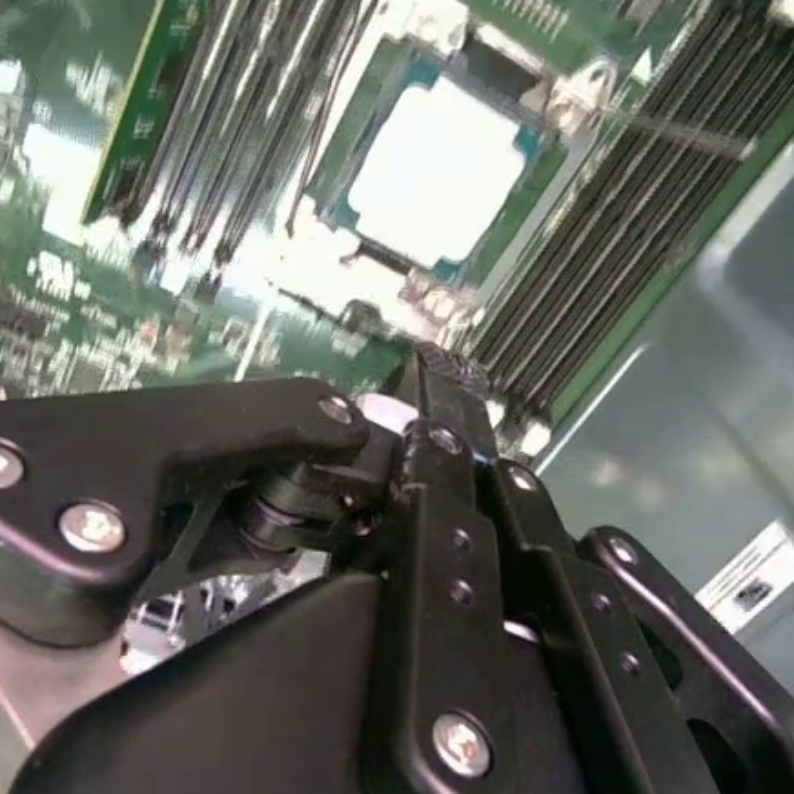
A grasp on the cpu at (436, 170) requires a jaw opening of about 0.043 meters.
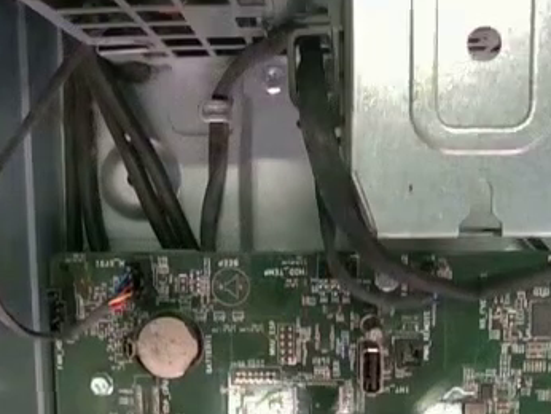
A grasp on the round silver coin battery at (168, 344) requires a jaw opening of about 0.021 meters.
